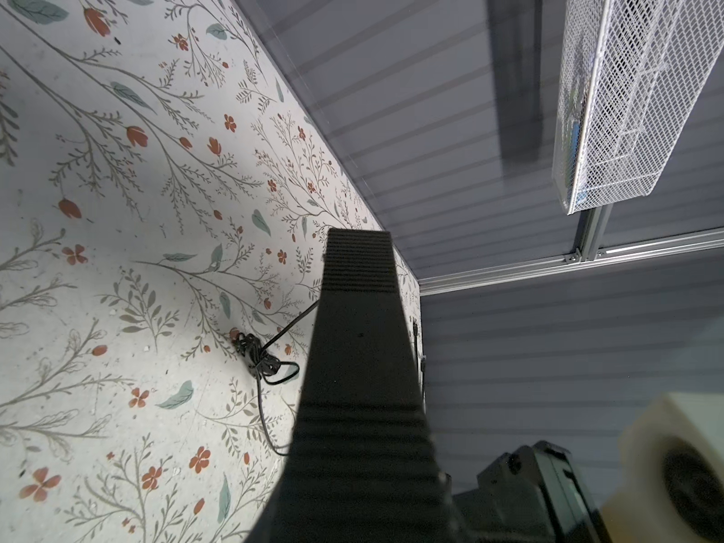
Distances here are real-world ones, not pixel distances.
Distance (pixel [642, 174], pixel [91, 170]): 62 centimetres
pixel [642, 174] depth from viewpoint: 43 centimetres
range pixel [588, 23] to pixel [583, 89]: 7 centimetres
measured depth of pixel [630, 116]: 46 centimetres
distance camera to pixel [588, 23]: 31 centimetres
